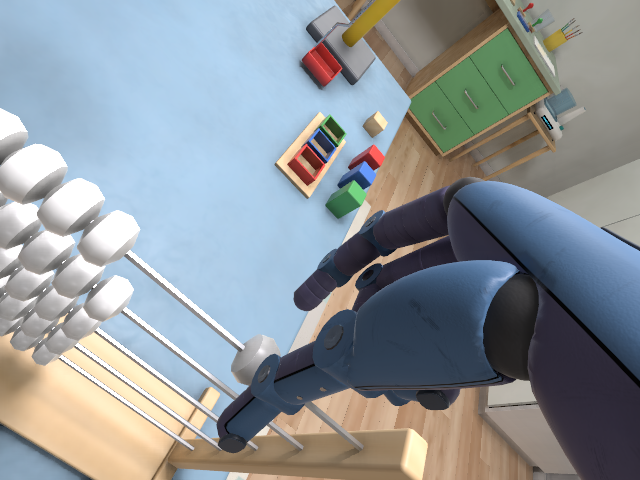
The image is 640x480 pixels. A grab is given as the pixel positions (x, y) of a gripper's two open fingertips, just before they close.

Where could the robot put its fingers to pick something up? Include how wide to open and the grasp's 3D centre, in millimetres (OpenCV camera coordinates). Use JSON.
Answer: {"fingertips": [[298, 57], [325, 90]], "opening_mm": 82, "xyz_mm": [-16, -337, 806]}

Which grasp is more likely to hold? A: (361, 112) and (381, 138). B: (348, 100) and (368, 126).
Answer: A

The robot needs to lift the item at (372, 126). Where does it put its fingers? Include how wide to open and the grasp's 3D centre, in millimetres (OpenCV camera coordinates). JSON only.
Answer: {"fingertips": [[363, 117], [380, 136]], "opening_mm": 59, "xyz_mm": [116, -253, 889]}

